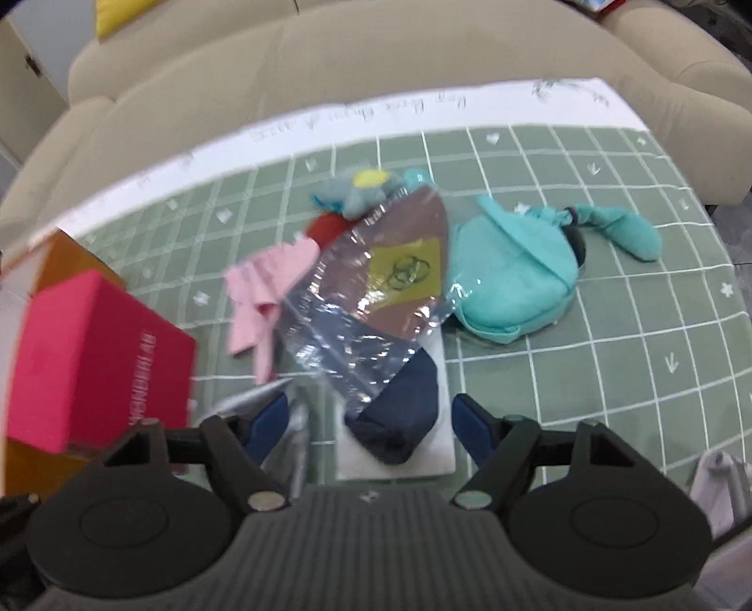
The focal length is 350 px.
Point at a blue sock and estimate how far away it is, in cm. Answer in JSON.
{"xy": [400, 414], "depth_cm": 18.8}
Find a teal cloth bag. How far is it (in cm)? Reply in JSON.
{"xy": [512, 277], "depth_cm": 21.0}
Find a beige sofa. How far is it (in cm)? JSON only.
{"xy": [376, 61], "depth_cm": 43.9}
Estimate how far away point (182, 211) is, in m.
0.372
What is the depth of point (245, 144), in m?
0.403
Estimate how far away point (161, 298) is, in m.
0.316
